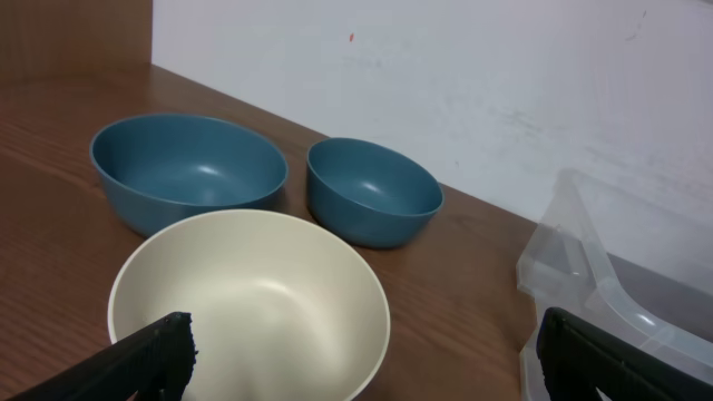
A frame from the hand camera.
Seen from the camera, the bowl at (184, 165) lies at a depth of 16.1 inches.
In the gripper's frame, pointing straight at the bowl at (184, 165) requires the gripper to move down.
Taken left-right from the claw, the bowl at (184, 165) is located 7.8 inches to the left.
